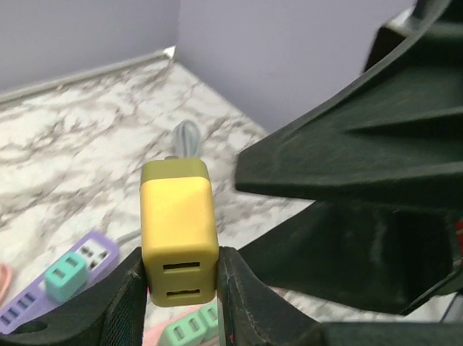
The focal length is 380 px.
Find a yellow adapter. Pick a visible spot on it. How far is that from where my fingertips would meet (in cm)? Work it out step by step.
Where the fingertips would meet: at (183, 255), depth ≈ 14.9 cm
Yellow adapter: at (176, 205), depth ≈ 13.2 cm
Forward = object depth − fingertip depth = 13.2 − 14.9 = -1.7 cm
Right of the fingertips ≈ -0.2 cm
Down from the fingertips ≈ -1.9 cm
Total distance = √(forward² + right² + down²) = √((-1.7)² + (-0.2)² + (-1.9)²) = 2.6 cm
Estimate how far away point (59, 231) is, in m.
0.500
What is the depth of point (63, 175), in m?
0.561
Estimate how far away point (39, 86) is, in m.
0.672
